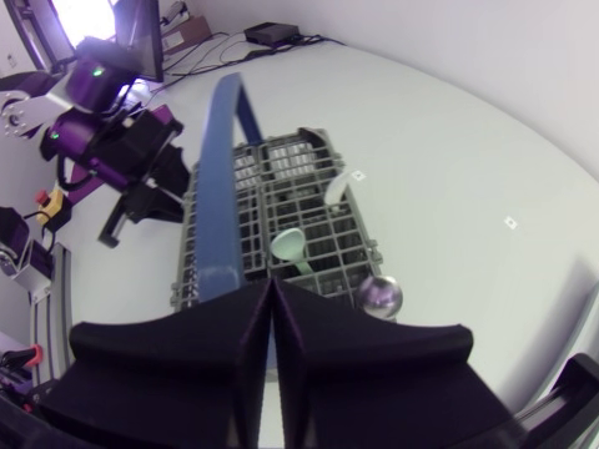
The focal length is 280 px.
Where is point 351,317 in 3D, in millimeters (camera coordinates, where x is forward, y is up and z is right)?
(63, -21, 12)

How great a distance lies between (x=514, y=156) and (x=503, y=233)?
0.572 feet

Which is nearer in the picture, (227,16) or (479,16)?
(479,16)

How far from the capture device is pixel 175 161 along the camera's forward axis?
11.13 inches

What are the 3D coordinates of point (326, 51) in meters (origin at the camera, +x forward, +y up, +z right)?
(0.739, 0.517, 0.091)

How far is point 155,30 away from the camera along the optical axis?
615 millimetres

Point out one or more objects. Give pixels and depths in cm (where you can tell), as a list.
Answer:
- blue handle [217, 187]
- basket [312, 231]: 21.3 cm

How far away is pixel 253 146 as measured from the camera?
0.28 m

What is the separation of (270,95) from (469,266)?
0.55 m

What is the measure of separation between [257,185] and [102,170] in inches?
6.11

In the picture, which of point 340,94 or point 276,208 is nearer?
point 276,208

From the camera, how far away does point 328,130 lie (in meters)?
0.48

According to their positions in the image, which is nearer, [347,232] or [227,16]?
[347,232]

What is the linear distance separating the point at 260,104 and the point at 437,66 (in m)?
0.43

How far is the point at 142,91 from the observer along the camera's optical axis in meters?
0.88

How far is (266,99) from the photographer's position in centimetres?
60.3

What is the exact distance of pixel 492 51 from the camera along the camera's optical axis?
386 millimetres

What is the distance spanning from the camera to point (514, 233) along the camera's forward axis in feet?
0.97
